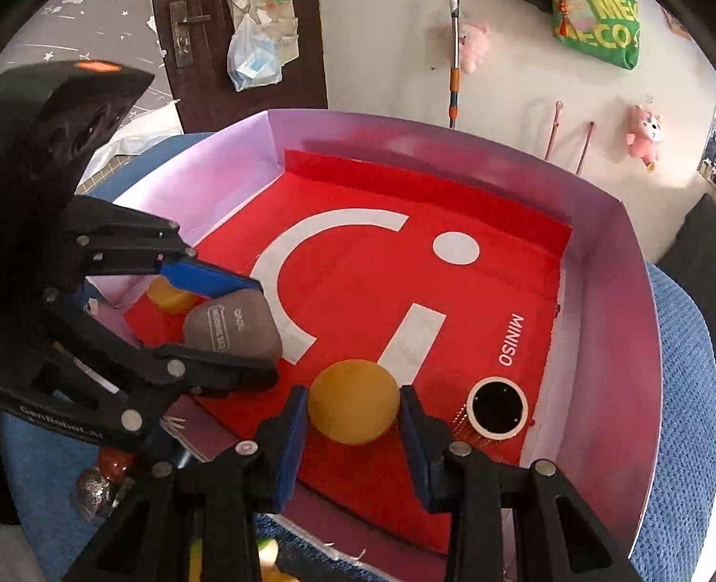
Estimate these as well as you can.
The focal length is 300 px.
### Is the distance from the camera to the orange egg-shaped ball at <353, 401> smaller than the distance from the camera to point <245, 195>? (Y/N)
Y.

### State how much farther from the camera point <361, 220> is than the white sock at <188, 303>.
The camera can't see the white sock from here.

